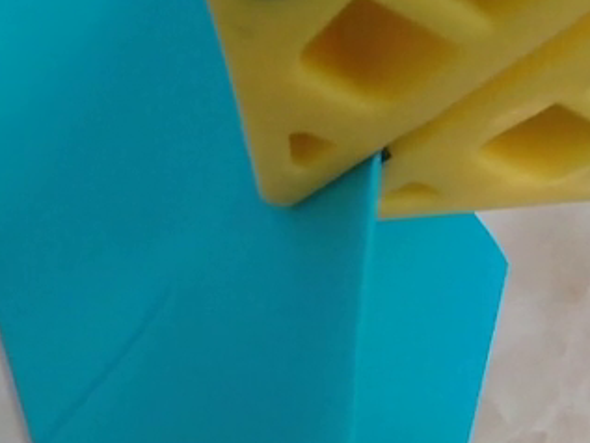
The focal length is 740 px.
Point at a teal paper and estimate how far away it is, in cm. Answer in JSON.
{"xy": [147, 410], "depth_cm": 11.3}
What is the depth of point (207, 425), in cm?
10.2
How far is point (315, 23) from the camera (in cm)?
5.3
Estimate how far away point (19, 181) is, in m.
0.146
